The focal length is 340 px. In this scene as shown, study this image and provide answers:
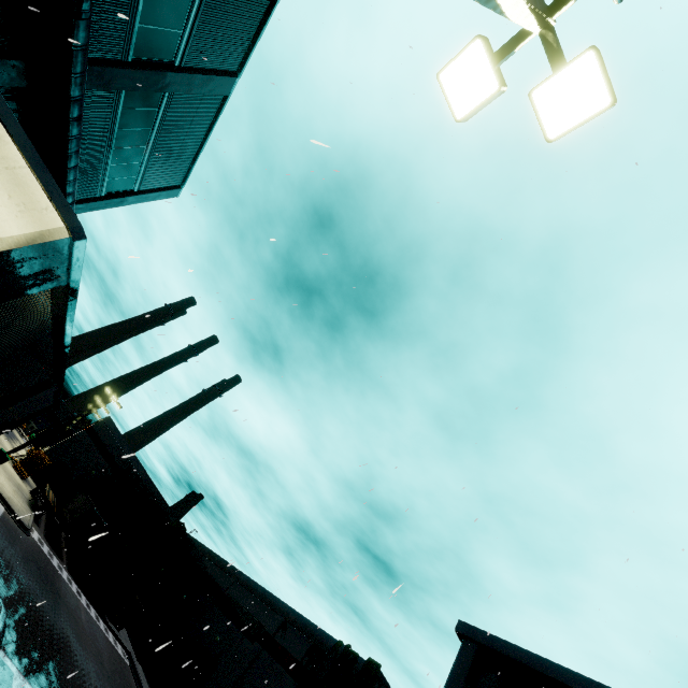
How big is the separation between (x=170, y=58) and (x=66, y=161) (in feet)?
16.4

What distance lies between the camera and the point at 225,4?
10.6 metres

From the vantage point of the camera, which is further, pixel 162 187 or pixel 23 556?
pixel 23 556

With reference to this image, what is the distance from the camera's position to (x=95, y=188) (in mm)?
15961

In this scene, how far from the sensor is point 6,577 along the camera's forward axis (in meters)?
17.2

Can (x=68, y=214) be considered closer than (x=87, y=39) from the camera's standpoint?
Yes

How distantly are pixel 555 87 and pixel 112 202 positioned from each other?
1988 cm

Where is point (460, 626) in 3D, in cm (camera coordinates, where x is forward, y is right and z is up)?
(2209, 749, -1812)

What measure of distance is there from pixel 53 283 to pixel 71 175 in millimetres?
13729

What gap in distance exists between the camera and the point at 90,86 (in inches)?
421

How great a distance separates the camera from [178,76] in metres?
12.0

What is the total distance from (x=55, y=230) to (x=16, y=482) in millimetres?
46706

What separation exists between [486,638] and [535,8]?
2814 centimetres

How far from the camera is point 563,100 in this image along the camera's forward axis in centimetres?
398

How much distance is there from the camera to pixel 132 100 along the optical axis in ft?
40.9

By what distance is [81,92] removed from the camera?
31.7 feet

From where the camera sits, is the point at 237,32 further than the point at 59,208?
Yes

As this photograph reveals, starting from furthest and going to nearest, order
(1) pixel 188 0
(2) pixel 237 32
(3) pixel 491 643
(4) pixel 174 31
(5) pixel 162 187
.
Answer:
(3) pixel 491 643
(5) pixel 162 187
(2) pixel 237 32
(4) pixel 174 31
(1) pixel 188 0

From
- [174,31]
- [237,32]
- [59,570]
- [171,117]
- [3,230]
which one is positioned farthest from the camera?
[59,570]

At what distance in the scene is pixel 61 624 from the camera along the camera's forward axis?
2038 cm

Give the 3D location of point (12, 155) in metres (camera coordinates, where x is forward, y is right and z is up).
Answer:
(2.02, -1.95, 1.11)

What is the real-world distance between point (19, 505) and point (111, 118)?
3261cm

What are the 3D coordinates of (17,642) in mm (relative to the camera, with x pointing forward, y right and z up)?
(13914, -13197, -12066)
